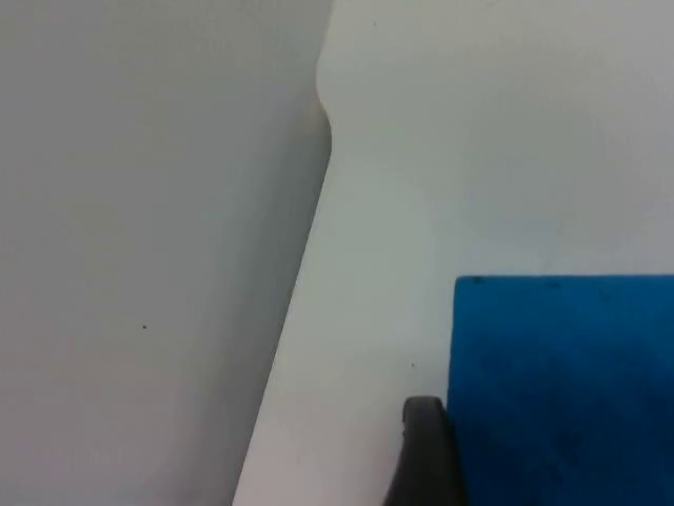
| depth excess of pixel (151, 279) over pixel (510, 441) | 24.1 centimeters |
| depth excess of pixel (474, 60) over pixel (548, 325) | 25.7 centimeters |
| pixel (11, 192) camera range | 27.8 centimeters |
| depth reading for pixel (141, 350) | 35.3 centimeters |
